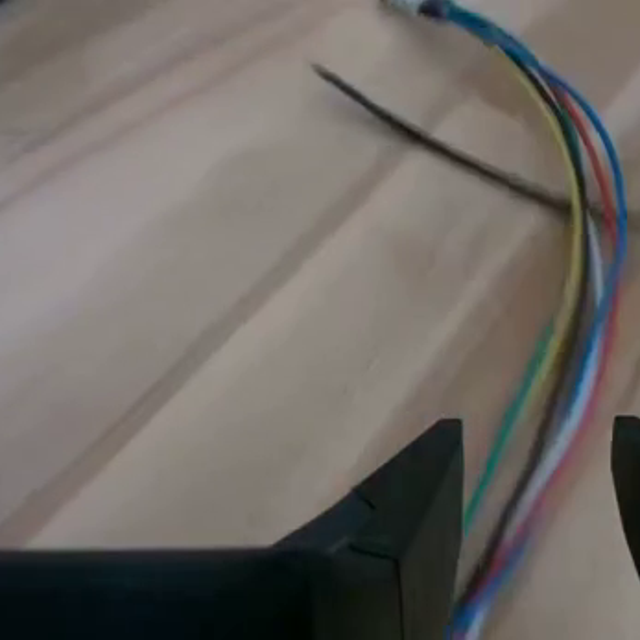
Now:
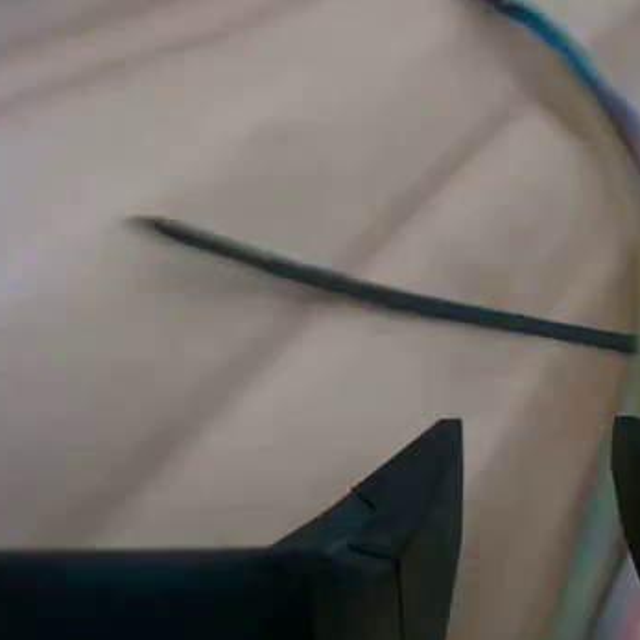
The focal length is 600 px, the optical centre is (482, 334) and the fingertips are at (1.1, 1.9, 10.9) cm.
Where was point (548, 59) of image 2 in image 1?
[483, 54]
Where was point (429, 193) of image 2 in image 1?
[367, 188]
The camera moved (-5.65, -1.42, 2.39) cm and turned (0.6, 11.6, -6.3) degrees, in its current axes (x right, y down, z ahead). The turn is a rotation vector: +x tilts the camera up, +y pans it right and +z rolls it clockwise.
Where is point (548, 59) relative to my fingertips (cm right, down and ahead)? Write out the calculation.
Same point in image 1: (483, 54)
Lens distortion: small
Without the rotation = (483, 54) rotated by (-0.6, -11.6, 6.3) degrees = (392, 53)
Disparity in x = 392 - 548 = -156 px
Pixels from centre = 392 - 482 = -90 px
Depth = (focal length * move right - pixels from centre * move ahead) / disparity = (600 * (-5.65) - (-90) * 2.39) / (-156) = (-3390 - (-215.1)) / (-156) = -3174.9 / (-156) = 20.4 cm
Right of the camera = (x - centre x) * depth / focal length = (548 - 482) * 20.4 / 600 = 2.2 cm
Down from the camera = (y - centre y) * depth / focal length = (59 - 334) * 20.4 / 600 = -9.3 cm
Offset = (right, down, depth) - fingertips = (2.2, -9.3, 20.4) - (1.1, 1.9, 10.9) = (1.1, -11.2, 9.5) cm
Between the fingers? no
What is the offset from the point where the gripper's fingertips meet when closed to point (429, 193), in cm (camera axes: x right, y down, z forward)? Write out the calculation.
Same point in image 1: (367, 188)
Lens distortion: small
Without the rotation = (367, 188) rotated by (-0.6, -11.6, 6.3) degrees = (253, 167)
Disparity in x = 253 - 429 = -176 px
Pixels from centre = 253 - 482 = -229 px
Depth = (focal length * move right - pixels from centre * move ahead) / disparity = (600 * (-5.65) - (-229) * 2.39) / (-176) = (-3390 - (-547.31)) / (-176) = -2842.69 / (-176) = 16.2 cm
Right of the camera = (x - centre x) * depth / focal length = (429 - 482) * 16.2 / 600 = -1.4 cm
Down from the camera = (y - centre y) * depth / focal length = (193 - 334) * 16.2 / 600 = -3.8 cm
Offset = (right, down, depth) - fingertips = (-1.4, -3.8, 16.2) - (1.1, 1.9, 10.9) = (-2.5, -5.7, 5.3) cm
Between the fingers? no
